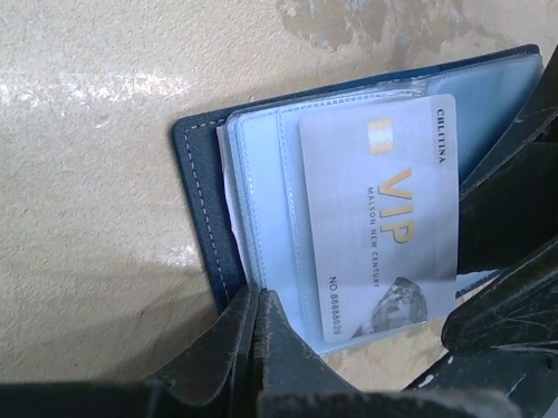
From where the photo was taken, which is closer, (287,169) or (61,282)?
(61,282)

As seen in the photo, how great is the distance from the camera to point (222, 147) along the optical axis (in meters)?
0.13

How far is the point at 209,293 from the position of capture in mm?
143

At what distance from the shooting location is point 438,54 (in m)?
0.22

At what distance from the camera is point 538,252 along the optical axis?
12.1 cm

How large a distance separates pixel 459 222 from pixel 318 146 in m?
0.06

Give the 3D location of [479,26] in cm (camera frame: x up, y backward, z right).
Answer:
(10.0, -23.9, 10.9)

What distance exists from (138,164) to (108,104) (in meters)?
0.02

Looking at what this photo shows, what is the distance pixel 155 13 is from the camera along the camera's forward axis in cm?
12.4

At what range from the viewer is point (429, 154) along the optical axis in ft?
0.48

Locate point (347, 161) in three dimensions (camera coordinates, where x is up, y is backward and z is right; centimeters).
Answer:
(1.5, -14.2, 2.2)

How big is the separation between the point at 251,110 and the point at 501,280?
89 mm

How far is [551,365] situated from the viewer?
0.35m

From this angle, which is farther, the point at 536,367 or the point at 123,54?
the point at 536,367

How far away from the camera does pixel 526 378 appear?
321 millimetres

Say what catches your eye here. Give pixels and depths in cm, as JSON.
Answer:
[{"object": "grey card", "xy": [381, 223], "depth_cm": 15.0}, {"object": "card holder", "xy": [196, 167], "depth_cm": 13.2}]

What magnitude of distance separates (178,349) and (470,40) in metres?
0.21

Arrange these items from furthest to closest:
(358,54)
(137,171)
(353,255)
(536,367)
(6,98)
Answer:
(536,367)
(358,54)
(353,255)
(137,171)
(6,98)
